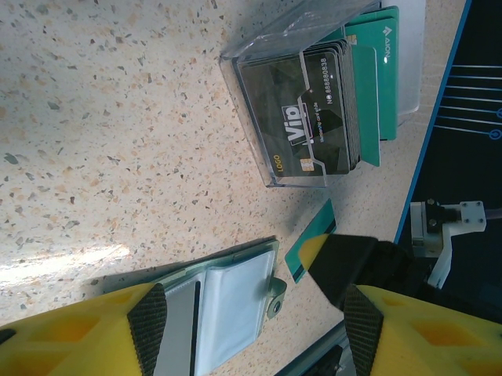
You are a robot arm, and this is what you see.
is the claw on the right of the teal card at pixel <363, 54>? Return JSON.
Answer:
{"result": false}
Toward which side edge of the image should the teal-green credit card at pixel <379, 34> be moved to line up with the gripper? Return JSON.
Answer:
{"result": "left"}
